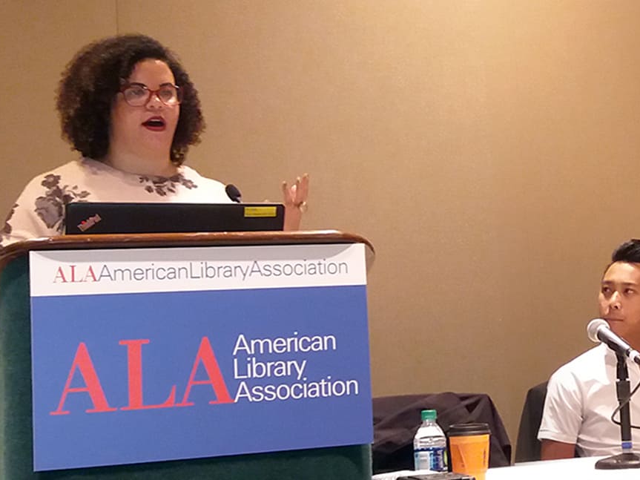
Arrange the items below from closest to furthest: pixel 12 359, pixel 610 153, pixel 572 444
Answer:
pixel 12 359 < pixel 572 444 < pixel 610 153

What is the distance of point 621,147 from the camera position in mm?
4020

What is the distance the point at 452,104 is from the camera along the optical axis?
378cm

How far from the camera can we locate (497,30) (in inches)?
153

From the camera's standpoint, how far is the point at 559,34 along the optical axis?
3.98 meters

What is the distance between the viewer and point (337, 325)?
1.36 meters

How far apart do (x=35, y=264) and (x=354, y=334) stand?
0.48m

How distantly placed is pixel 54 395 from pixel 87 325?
103 millimetres

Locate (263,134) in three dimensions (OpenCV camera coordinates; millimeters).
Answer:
(-221, -413, 3483)

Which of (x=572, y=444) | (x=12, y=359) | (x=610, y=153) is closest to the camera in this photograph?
(x=12, y=359)

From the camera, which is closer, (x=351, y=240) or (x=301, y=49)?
(x=351, y=240)

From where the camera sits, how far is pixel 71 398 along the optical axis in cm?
122

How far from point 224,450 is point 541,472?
113 cm

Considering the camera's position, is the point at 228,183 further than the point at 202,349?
Yes

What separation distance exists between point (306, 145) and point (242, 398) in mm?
2325

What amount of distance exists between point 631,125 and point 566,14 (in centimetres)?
59

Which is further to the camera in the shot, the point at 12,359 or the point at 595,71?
the point at 595,71

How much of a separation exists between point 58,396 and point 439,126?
2.77m

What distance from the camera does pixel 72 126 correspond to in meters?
2.35

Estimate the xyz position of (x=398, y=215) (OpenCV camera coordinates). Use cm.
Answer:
(32, -10, 365)

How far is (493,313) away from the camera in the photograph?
374 centimetres

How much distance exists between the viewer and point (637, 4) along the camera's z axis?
412 centimetres

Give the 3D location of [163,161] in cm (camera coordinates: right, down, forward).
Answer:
(-41, -20, 232)
